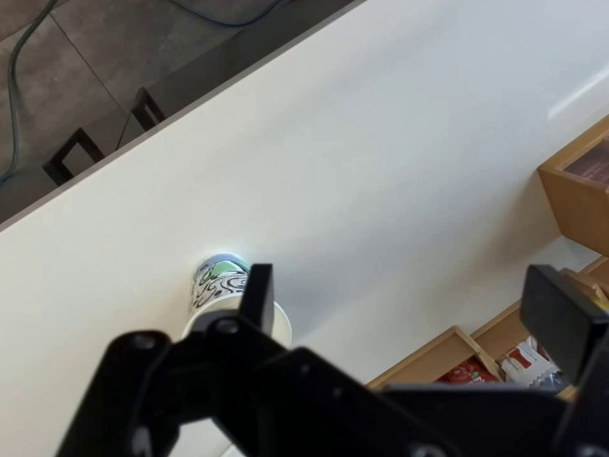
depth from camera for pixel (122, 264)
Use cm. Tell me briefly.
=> In this image, the depth of pixel (122, 264) is roughly 43.8 cm.
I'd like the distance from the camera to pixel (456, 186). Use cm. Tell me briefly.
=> The camera is separated from pixel (456, 186) by 50.8 cm.
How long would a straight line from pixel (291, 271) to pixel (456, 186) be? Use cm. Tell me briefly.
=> The actual distance between pixel (291, 271) and pixel (456, 186) is close to 20.2 cm.
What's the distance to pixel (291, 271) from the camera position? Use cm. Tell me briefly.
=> From where the picture was taken, pixel (291, 271) is about 49.0 cm away.
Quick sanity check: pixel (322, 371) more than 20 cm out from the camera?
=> No
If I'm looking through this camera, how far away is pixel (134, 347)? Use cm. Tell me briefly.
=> Seen from the camera, pixel (134, 347) lies at a depth of 10.4 cm.
